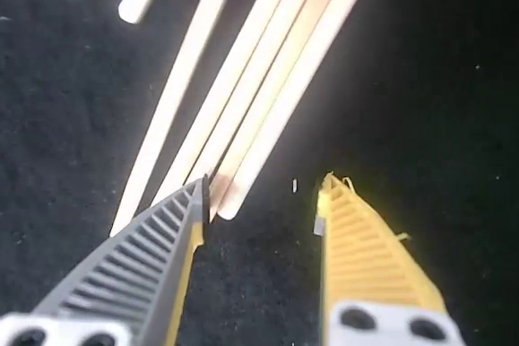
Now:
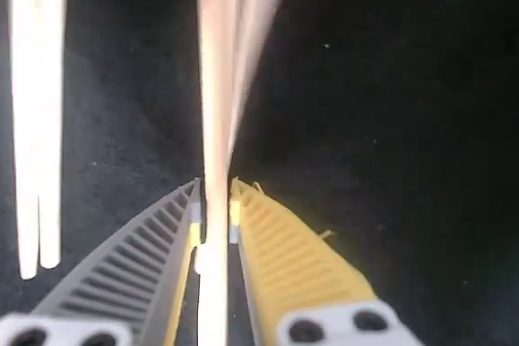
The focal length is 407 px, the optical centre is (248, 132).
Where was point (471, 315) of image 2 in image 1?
out of view
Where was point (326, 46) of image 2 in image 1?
[480, 67]
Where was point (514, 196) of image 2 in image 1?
out of view
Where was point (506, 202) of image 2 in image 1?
out of view
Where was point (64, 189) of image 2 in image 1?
[161, 151]
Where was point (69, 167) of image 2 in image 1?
[176, 129]
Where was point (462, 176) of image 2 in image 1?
out of view
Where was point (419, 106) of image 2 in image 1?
out of view
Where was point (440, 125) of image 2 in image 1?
out of view
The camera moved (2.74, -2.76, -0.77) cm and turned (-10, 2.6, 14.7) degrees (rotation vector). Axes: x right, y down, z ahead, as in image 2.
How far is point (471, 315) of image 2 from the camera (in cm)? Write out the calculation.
Same point in image 1: out of view, so can't triangulate
Estimated depth ≈ 15.8 cm
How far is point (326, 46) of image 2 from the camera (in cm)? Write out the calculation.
Same point in image 1: (480, 67)
Lens distortion: small
Corrected for the turn = (480, 67) rotated by (10, -2.6, -14.7) degrees = (435, -63)
Parallax in x = 435 − 326 = 109 px
Pixels from centre = 435 − 248 = 187 px
Depth = (focal length × move right − pixels from centre × move ahead) ÷ parallax = (407 × 2.74 − 187 × (-0.77)) ÷ 109 = (1115.18 − (-143.99)) ÷ 109 = 1259.17 ÷ 109 = 11.6 cm
